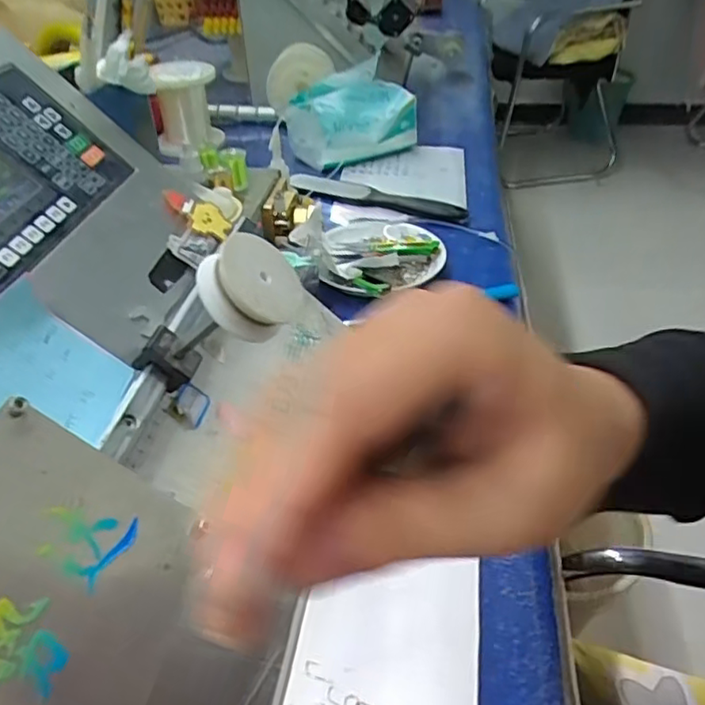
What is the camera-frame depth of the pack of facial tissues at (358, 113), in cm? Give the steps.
Edge pixels: (291, 147), (414, 95)
Real size parallel to the image plane ~ 18.3 cm
Size in pixels = sqrt((414 - 291)**2 + (147 - 95)**2) = 134 px
Focal length ~ 630 px
Depth = focal length * real size / size in pixels = 630 * 18.3 / 134 = 86.0 cm
